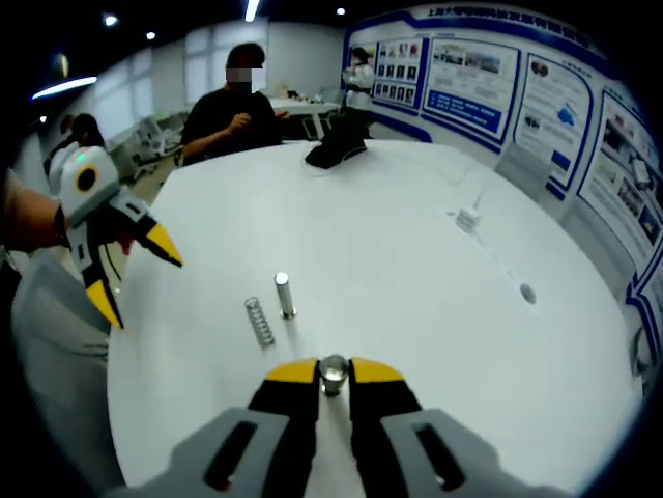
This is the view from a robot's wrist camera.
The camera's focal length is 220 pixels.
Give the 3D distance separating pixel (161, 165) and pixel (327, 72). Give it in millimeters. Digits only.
3611

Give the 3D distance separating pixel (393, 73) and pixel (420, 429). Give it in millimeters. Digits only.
3537

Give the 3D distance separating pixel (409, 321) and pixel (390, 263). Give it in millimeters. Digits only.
84

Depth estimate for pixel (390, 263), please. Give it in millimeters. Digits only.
274

